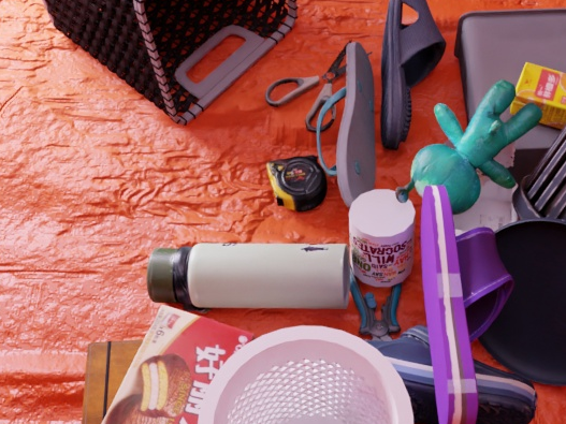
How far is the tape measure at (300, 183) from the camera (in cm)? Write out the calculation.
Edges: (268, 179), (327, 179)
Physical span across the view: about 7.3 cm
Span in the image = 327 - 268 = 59 px
Focal length: about 990 px
Distance = focal length * physical span / span in the image = 990 * 7.3 / 59 = 122.5 cm
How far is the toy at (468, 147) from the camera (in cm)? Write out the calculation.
Edges: (512, 82), (453, 212)
Physical span across the view: about 16.1 cm
Span in the image = sqrt((512 - 453)^2 + (212 - 82)^2) = 143 px
Distance = focal length * physical span / span in the image = 990 * 16.1 / 143 = 111.5 cm
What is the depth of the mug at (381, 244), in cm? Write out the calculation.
Edges: (381, 188), (381, 287)
Physical span across the view: about 11.6 cm
Span in the image = 287 - 188 = 99 px
Distance = focal length * physical span / span in the image = 990 * 11.6 / 99 = 116.0 cm
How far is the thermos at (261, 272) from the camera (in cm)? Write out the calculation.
Edges: (147, 276), (351, 276)
Physical span across the view: about 23.7 cm
Span in the image = 351 - 147 = 204 px
Distance = focal length * physical span / span in the image = 990 * 23.7 / 204 = 115.0 cm
